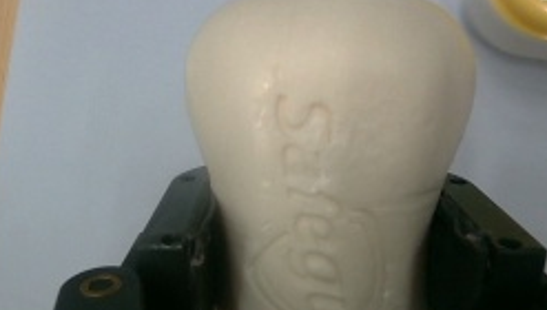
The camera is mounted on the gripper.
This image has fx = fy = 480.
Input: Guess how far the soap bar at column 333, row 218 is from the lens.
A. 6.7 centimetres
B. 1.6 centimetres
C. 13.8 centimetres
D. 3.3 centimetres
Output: A.
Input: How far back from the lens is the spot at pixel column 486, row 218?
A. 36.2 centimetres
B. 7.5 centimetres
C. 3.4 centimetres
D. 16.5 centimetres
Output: B.
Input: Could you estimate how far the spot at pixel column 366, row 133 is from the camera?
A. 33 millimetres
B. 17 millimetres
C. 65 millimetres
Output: C.
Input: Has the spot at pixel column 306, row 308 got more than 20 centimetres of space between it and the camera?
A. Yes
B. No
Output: B.
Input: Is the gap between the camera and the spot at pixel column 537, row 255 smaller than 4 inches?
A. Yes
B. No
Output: A.
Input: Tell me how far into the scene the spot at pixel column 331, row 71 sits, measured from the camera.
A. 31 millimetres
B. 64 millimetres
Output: B.
